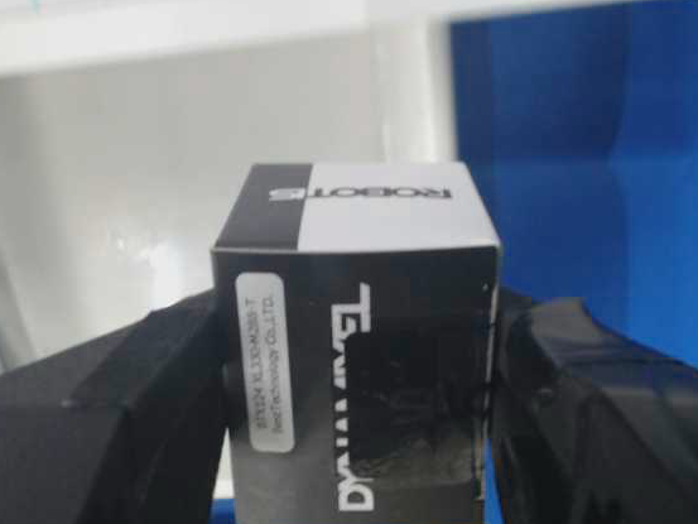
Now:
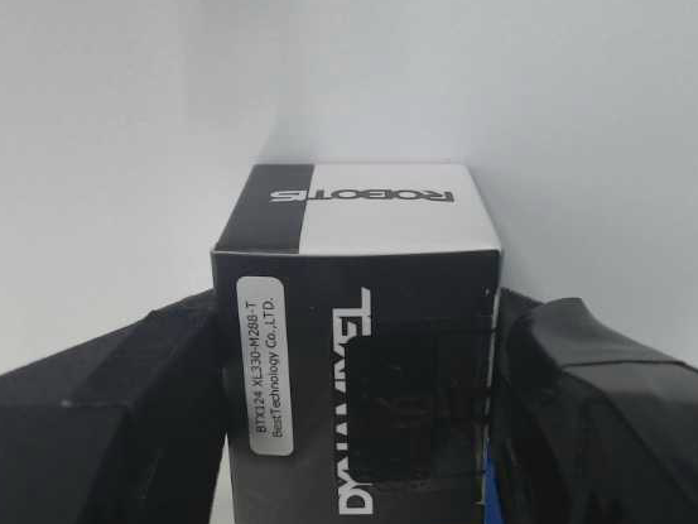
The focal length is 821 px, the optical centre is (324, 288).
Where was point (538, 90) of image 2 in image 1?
out of view
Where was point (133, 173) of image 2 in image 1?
out of view
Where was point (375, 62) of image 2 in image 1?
out of view
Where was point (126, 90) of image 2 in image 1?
out of view
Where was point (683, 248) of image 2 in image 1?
out of view
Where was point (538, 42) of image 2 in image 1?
out of view
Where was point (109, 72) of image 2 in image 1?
out of view
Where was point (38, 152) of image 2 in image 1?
out of view
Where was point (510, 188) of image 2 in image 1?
out of view
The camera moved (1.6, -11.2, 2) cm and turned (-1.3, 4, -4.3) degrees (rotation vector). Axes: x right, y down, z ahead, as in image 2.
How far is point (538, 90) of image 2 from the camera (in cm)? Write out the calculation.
In image 1: out of view, so can't triangulate
Estimated depth ≈ 16.9 cm
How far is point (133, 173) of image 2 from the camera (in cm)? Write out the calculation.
In image 1: out of view, so can't triangulate
Estimated depth ≈ 18.3 cm
